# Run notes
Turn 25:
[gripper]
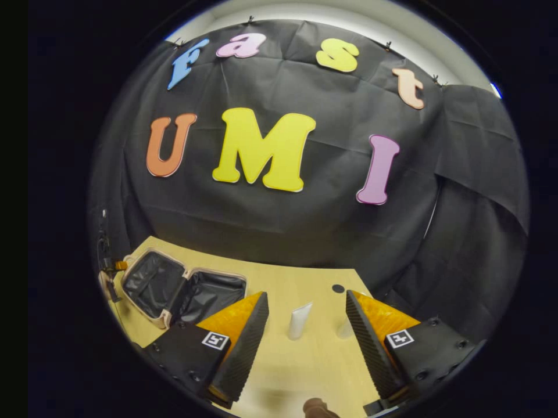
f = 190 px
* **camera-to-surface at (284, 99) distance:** 63.8 cm.
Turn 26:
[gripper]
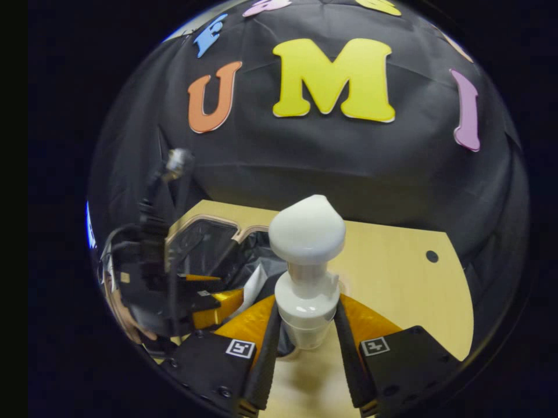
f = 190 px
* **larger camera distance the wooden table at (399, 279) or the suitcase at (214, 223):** The suitcase.
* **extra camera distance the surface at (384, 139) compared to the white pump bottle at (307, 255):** 41.3 cm.
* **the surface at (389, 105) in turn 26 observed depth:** 41.8 cm.
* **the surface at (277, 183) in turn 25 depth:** 72.6 cm.
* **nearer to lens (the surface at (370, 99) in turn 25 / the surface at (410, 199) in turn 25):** The surface at (370, 99) in turn 25.
